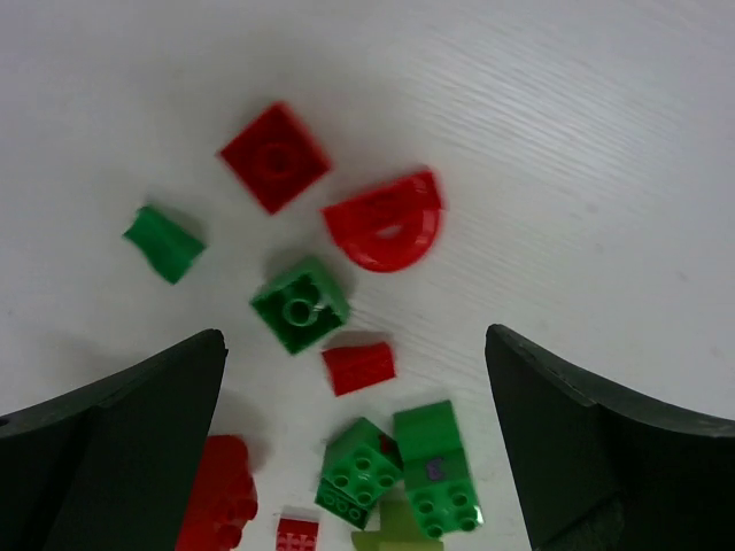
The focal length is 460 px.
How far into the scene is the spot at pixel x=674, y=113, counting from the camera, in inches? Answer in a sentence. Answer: The camera is separated from the spot at pixel x=674, y=113 by 7.2 inches.
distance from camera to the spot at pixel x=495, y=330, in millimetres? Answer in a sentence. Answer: The depth of the spot at pixel x=495, y=330 is 140 millimetres.
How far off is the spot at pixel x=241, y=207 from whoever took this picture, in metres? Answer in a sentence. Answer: Relative to the camera, the spot at pixel x=241, y=207 sits at a depth of 0.202 metres.
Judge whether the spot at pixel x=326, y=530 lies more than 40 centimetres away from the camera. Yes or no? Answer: no
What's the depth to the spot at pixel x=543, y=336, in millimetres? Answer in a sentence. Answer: The range from the camera to the spot at pixel x=543, y=336 is 221 millimetres.
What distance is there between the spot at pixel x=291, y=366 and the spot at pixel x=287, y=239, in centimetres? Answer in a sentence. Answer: The direct distance between the spot at pixel x=291, y=366 and the spot at pixel x=287, y=239 works out to 6.8 centimetres.
